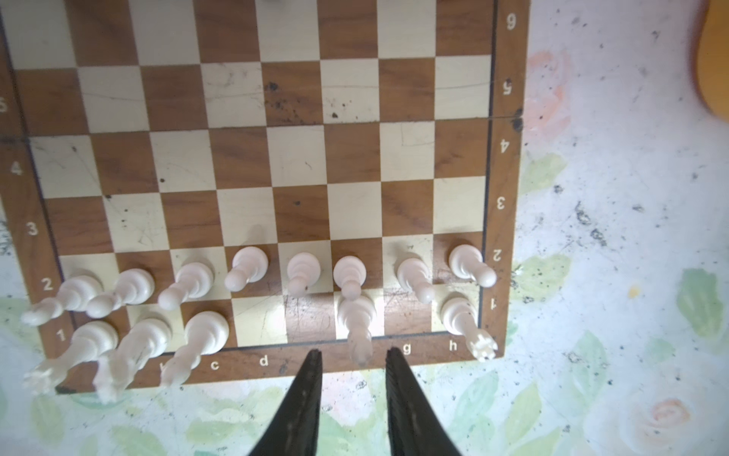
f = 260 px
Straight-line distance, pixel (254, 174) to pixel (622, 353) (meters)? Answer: ~0.244 m.
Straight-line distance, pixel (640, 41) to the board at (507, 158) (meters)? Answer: ~0.094 m.
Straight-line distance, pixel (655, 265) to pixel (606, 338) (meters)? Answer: ~0.050 m.
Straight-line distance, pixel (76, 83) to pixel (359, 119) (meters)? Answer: ~0.121 m.
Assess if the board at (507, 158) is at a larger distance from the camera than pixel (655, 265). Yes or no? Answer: No.
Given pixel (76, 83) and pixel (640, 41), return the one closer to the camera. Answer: Pixel (76, 83).
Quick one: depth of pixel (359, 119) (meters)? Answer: ~0.117 m.
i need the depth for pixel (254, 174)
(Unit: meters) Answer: ~0.119 m.
